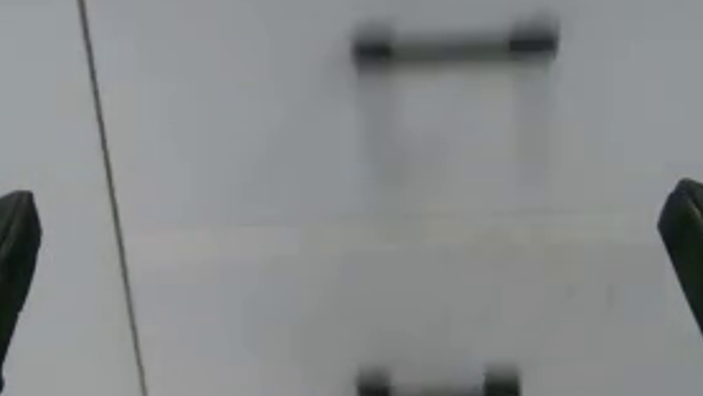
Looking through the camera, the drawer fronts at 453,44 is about 42.7 cm away.
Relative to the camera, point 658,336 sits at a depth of 49.8 cm.
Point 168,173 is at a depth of 43.3 cm.
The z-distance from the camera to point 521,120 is 44.6 cm.
